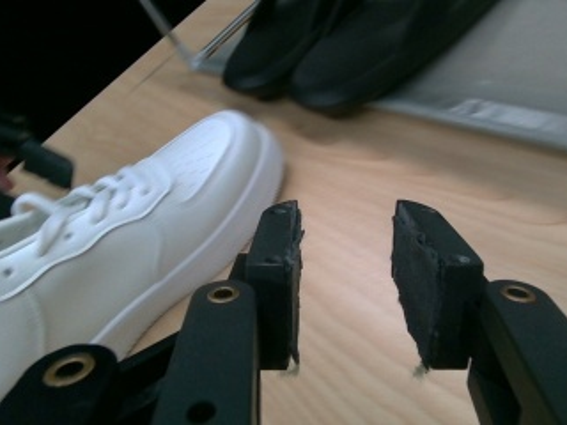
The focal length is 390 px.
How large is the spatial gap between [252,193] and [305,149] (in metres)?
0.069

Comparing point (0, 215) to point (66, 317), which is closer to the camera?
point (66, 317)

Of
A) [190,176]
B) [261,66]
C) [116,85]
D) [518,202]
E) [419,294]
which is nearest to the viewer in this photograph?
[419,294]

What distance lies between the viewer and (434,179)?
23.8 cm

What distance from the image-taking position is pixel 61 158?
283 millimetres

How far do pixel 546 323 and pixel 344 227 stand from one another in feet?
0.626

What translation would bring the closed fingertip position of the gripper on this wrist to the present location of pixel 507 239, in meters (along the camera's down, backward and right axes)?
(0.008, -0.085, 0.102)

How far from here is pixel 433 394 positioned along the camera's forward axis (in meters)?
0.172

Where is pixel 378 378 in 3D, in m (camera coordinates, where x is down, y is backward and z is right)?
(0.082, -0.187, 0.047)

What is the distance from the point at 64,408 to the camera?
0.051m

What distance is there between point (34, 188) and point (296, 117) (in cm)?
33.9

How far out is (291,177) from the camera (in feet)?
0.978

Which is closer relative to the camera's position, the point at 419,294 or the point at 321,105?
the point at 419,294

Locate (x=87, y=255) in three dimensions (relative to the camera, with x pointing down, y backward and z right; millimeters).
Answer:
(24, -221, -107)

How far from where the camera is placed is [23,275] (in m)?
0.206

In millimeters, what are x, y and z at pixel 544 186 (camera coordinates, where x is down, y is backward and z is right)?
(-14, -203, 146)

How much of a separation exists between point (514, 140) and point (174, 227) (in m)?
0.218

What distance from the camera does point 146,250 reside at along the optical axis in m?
0.238

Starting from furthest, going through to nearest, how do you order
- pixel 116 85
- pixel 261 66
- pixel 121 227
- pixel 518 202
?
pixel 116 85, pixel 261 66, pixel 121 227, pixel 518 202

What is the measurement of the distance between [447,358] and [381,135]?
0.226 meters

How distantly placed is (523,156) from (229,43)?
375 mm

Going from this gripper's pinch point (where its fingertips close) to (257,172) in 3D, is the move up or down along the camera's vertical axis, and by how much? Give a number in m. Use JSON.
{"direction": "up", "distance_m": 0.034}

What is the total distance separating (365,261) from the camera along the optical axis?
0.228 m

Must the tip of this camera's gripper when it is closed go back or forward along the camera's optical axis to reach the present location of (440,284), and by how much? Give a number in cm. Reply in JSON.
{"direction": "back", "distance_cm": 4.0}

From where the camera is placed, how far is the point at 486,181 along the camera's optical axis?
222mm

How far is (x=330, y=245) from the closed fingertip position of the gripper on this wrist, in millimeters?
136

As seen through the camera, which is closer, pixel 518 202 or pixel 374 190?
pixel 518 202
